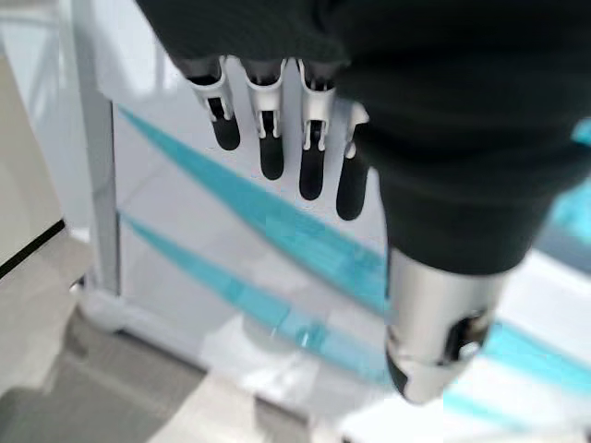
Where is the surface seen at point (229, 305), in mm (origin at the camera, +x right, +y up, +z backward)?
(-56, -56, -260)

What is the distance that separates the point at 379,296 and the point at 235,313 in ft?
0.444

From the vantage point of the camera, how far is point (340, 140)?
0.141 m

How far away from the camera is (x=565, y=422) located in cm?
21.5

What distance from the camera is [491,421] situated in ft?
0.796

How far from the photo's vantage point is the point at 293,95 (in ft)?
0.447

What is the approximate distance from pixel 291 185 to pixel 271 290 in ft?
0.317

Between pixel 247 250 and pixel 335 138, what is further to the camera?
pixel 247 250

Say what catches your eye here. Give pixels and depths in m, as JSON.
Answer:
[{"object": "bottom drawers", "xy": [277, 231], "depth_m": 0.187}]

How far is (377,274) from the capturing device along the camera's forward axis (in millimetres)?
182

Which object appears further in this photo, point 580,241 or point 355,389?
point 355,389

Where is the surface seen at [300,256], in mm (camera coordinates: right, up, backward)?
(7, -8, -194)

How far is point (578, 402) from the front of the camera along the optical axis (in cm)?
19.9

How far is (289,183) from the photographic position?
16.2cm

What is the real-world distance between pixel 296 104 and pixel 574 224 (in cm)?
14.0

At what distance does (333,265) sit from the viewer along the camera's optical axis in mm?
189

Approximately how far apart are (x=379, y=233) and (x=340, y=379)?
17.9 cm
